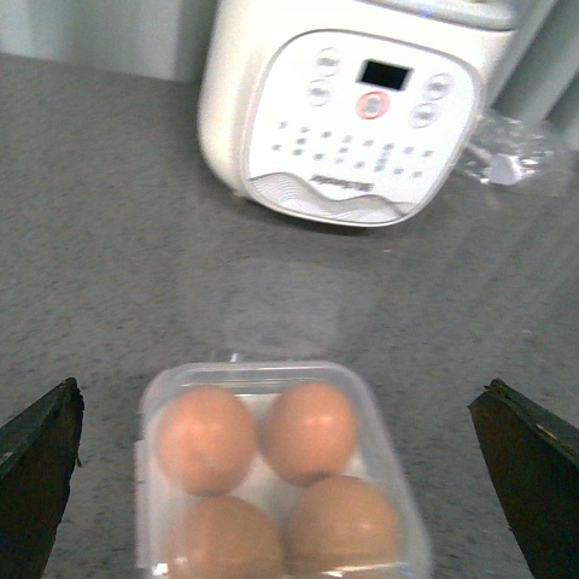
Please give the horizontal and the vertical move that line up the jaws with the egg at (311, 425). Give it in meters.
Right by 0.023 m / down by 0.073 m.
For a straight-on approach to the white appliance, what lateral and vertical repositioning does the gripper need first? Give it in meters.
Right by 0.061 m / up by 0.021 m.
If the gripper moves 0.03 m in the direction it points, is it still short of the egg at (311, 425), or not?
Yes.
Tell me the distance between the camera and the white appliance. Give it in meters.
0.312 m.
